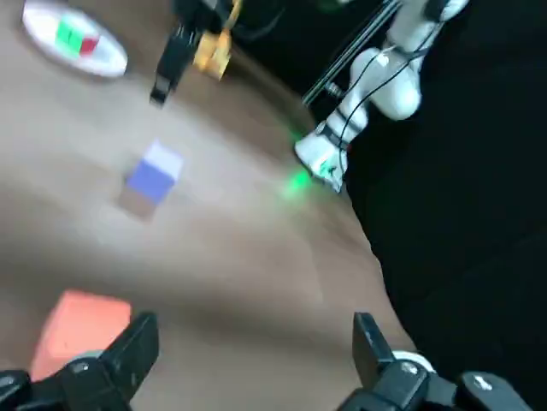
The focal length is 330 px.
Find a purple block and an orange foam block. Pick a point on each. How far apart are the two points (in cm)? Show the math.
Purple block: at (147, 180), depth ≈ 51.5 cm
Orange foam block: at (84, 321), depth ≈ 30.1 cm
Gap in the image plane ≈ 15.0 cm
Depth gap = 51.5 − 30.1 = 21.4 cm
Total distance = √(gap in the image plane² + depth gap²) = √(15.0² + 21.4²) = 26.1 cm
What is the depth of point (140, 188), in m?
0.53
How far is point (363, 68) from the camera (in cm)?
98.8
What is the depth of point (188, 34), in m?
0.48
